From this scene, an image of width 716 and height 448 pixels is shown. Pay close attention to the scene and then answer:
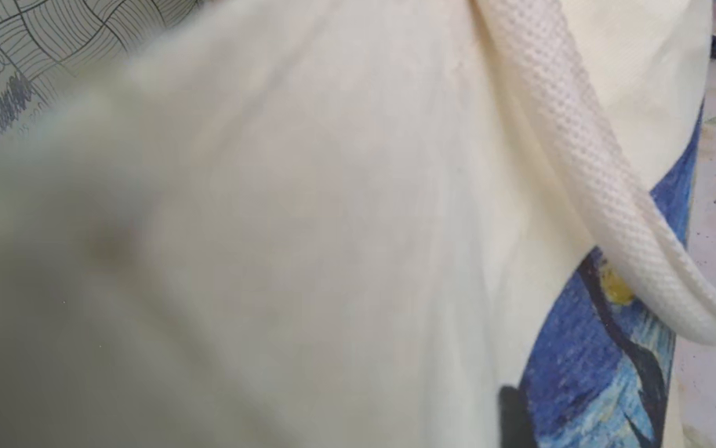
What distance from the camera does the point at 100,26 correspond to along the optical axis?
2.133ft

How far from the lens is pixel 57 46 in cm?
61.4

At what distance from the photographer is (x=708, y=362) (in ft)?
0.975

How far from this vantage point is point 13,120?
0.592 metres

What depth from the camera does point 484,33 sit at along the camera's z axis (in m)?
0.078
